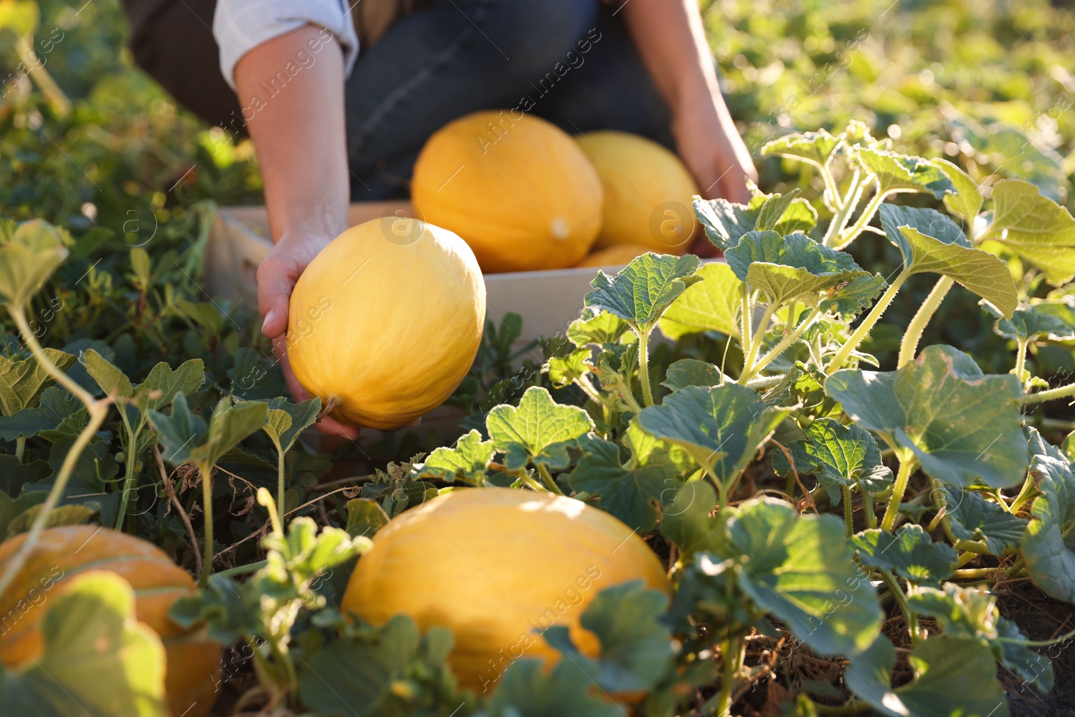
20 centimeters of clearance, enough for the melon held in hand at (386, 322)?
(a) No
(b) Yes
=> (b) Yes
how far apart the large green leaf at (943, 416) and the hairy plant stem at (207, 523)
(a) 152.8 centimeters
(b) 105.6 centimeters
(c) 73.0 centimeters
(d) 50.4 centimeters
=> (d) 50.4 centimeters
Please tell me whether the melon held in hand at (386, 322) or the hairy plant stem at (207, 523) is farther from the camera.
(a) the hairy plant stem
(b) the melon held in hand
=> (b) the melon held in hand
